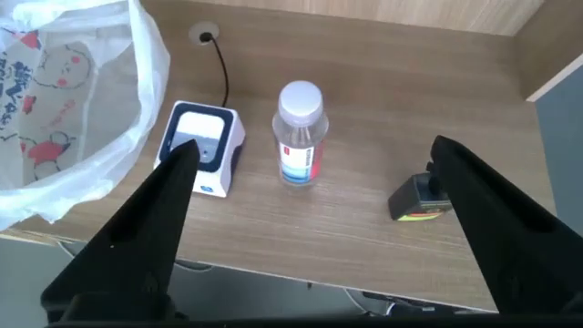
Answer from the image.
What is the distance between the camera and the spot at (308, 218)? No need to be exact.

43 cm

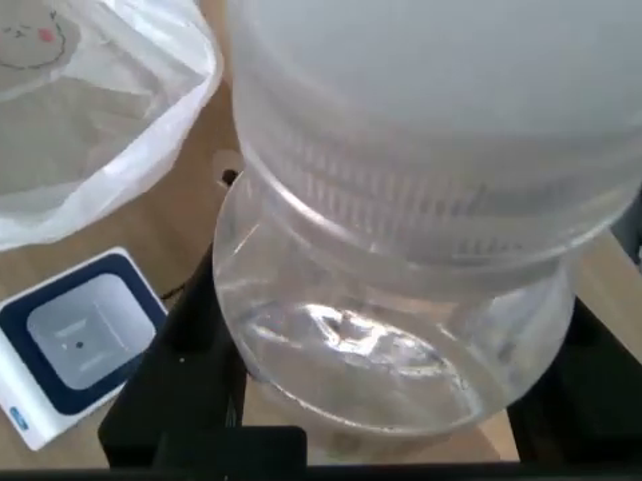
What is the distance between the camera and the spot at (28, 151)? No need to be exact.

41 cm

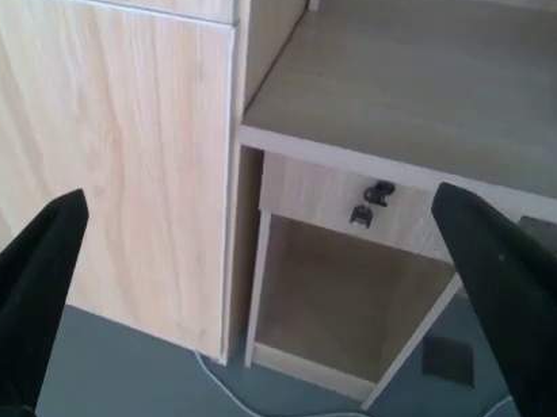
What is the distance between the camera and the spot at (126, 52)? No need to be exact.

46 cm

